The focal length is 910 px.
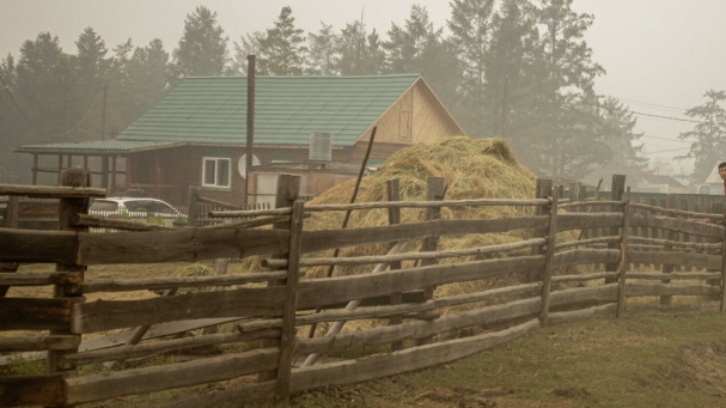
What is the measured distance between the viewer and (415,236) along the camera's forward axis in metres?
8.44

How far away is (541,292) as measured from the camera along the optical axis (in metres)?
10.3

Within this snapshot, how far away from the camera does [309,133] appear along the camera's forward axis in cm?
4015

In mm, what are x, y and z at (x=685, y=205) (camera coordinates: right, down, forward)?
(6812, 28, 18858)

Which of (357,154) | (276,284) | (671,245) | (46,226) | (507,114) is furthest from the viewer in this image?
(507,114)

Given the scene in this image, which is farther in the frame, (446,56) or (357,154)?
(446,56)

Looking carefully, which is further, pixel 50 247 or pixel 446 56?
pixel 446 56

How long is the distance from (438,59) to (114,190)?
38983 mm

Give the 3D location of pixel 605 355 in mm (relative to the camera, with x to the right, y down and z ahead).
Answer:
(2516, 1575, 9342)

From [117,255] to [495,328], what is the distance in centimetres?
508

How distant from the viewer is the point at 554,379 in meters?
8.48

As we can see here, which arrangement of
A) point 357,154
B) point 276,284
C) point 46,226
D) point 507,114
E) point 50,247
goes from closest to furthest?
point 50,247
point 276,284
point 46,226
point 357,154
point 507,114

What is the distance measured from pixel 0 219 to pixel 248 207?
655cm

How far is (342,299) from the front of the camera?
24.8ft

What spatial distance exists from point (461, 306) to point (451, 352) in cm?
197

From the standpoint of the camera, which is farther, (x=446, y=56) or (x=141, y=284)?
(x=446, y=56)

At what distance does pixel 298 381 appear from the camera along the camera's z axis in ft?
23.4

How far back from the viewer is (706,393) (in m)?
8.69

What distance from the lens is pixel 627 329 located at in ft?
35.7

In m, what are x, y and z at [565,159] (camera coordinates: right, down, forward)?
(16.58, -3.63, 73.72)

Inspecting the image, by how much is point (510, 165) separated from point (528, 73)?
58665 millimetres

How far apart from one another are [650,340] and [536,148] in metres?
60.3

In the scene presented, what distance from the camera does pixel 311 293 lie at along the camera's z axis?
7.26 metres
